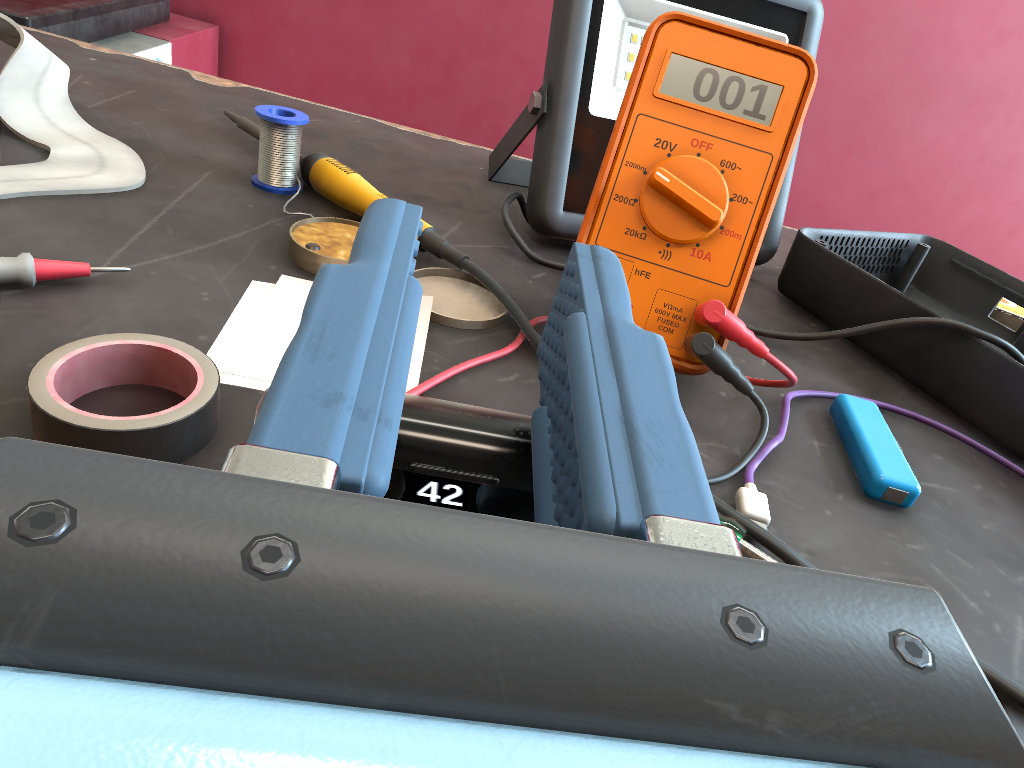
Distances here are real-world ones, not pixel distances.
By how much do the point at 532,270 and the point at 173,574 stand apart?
1.077 feet

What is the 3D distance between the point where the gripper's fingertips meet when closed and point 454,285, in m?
0.185

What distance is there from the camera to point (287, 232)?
34.0 cm

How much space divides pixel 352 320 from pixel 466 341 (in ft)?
0.630

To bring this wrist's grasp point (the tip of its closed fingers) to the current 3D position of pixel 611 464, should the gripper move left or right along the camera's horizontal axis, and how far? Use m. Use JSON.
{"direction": "right", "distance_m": 0.019}

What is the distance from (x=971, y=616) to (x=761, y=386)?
119 millimetres

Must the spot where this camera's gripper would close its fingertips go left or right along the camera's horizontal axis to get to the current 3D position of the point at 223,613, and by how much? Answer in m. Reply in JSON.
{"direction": "left", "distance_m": 0.016}

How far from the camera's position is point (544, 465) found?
125mm

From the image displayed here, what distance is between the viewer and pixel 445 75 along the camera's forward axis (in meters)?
1.277

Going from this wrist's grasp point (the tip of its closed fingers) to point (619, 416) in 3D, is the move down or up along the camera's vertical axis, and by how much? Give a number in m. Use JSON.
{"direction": "down", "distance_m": 0.027}

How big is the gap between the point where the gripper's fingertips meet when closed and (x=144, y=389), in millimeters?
132

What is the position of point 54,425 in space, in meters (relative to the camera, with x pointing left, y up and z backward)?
(0.117, -0.011, -0.184)

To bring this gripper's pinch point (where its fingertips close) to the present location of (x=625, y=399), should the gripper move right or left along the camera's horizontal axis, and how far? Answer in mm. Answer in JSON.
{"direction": "right", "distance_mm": 23}

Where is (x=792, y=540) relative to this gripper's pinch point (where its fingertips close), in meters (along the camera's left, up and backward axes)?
(-0.100, -0.074, -0.088)

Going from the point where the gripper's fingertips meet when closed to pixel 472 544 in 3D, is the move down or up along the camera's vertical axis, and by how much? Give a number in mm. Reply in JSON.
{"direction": "down", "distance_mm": 37}

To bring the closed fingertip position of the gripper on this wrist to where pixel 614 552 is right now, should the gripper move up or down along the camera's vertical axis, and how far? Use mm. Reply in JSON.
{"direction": "down", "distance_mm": 38}

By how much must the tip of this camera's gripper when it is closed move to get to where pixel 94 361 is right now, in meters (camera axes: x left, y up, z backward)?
(0.118, -0.015, -0.060)

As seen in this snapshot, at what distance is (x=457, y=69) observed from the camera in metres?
1.271

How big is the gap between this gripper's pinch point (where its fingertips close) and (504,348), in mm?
141

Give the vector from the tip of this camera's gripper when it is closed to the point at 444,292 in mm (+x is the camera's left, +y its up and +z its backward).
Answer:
(25, 20, -174)
